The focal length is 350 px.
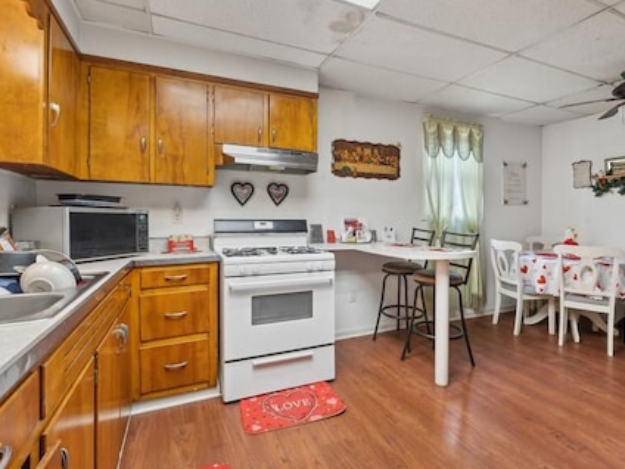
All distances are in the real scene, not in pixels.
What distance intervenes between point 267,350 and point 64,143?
1711mm

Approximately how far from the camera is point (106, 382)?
1.48 meters

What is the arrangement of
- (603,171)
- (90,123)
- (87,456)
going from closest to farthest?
1. (87,456)
2. (90,123)
3. (603,171)

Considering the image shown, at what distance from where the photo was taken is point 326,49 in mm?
2490

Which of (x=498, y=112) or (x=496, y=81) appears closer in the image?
(x=496, y=81)

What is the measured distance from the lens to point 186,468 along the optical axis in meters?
1.79

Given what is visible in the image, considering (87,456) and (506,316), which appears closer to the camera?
(87,456)

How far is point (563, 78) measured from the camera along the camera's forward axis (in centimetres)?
287

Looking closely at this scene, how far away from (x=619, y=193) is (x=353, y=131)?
3021 millimetres

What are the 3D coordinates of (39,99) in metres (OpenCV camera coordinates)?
(-1.26, -0.64, 1.68)

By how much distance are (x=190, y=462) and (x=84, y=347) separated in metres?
0.99

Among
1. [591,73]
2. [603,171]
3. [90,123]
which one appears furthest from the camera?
[603,171]

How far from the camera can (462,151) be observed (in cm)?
386

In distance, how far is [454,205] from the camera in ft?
12.7

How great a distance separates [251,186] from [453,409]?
2.22 metres

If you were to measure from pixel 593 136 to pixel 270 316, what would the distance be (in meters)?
4.22

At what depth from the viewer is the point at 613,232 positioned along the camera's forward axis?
12.2ft

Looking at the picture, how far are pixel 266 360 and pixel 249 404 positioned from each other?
0.27m

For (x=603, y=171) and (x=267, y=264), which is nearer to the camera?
(x=267, y=264)

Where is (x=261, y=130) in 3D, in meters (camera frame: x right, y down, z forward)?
(-0.39, -0.83, 2.74)

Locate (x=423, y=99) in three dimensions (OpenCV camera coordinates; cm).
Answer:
(118, -143, 355)

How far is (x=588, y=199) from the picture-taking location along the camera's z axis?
3.97 metres

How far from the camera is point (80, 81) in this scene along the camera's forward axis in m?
2.26
